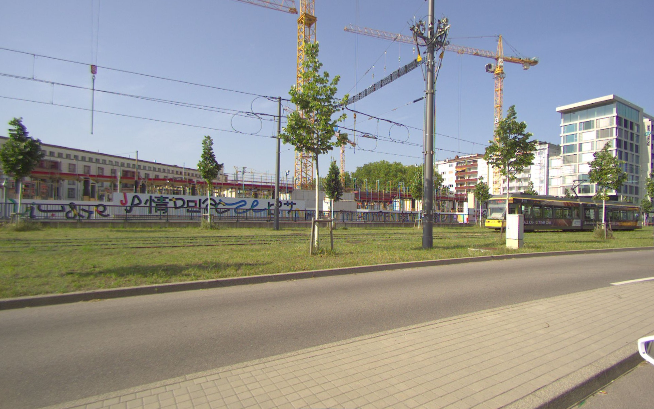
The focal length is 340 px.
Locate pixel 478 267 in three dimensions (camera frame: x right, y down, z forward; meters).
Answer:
(3.89, 1.52, 8.76)

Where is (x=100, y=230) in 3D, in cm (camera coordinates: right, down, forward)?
(-1209, 120, 1772)

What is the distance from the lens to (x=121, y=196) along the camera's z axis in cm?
3171

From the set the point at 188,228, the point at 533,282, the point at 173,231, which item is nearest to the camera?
the point at 533,282

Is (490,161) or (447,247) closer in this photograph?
(447,247)

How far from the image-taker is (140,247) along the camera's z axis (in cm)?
1132

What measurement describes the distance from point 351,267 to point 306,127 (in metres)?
4.50

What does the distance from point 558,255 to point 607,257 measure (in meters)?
1.60

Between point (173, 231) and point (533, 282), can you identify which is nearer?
point (533, 282)

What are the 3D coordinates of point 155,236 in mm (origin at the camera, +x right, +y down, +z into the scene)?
(-8025, 1282, 15468)

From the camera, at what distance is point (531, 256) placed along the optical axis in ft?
36.4

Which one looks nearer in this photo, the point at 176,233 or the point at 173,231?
the point at 176,233

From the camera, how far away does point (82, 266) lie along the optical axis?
6878 mm

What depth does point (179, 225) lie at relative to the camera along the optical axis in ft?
75.0

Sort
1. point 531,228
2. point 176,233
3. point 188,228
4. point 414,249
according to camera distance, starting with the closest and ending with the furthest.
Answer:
point 414,249 < point 176,233 < point 188,228 < point 531,228

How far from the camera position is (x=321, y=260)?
8.63 m

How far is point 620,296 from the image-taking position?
18.4 ft

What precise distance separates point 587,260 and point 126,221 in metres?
24.3

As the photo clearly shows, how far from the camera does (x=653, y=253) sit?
1316cm

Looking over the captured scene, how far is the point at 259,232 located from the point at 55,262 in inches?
495

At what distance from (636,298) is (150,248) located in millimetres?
12329

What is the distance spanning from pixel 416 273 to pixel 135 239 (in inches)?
458

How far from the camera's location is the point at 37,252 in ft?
30.4
